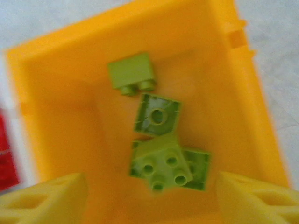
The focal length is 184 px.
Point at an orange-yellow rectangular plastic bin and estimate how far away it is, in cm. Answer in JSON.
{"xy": [56, 116], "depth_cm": 11.5}
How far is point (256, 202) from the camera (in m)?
0.061
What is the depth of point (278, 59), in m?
0.146
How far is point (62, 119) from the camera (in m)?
0.119
